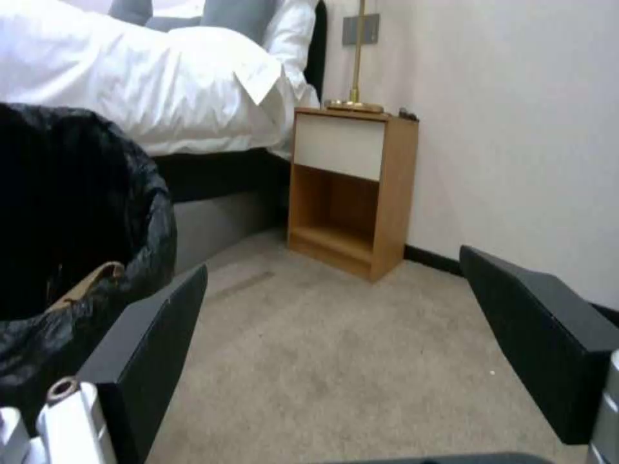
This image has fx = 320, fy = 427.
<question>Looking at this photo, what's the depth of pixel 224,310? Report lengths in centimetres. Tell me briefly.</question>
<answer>The camera is separated from pixel 224,310 by 87.8cm.</answer>
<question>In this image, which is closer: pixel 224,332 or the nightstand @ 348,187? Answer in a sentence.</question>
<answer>Of the nightstand @ 348,187 and pixel 224,332, the one nearer the lens is pixel 224,332.</answer>
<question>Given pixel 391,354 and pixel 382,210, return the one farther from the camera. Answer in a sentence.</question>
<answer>Comparing pixel 391,354 with pixel 382,210, the object at greater depth is pixel 382,210.</answer>
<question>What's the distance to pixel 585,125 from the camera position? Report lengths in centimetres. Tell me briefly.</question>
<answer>Pixel 585,125 appears at a camera distance of 98.2cm.</answer>
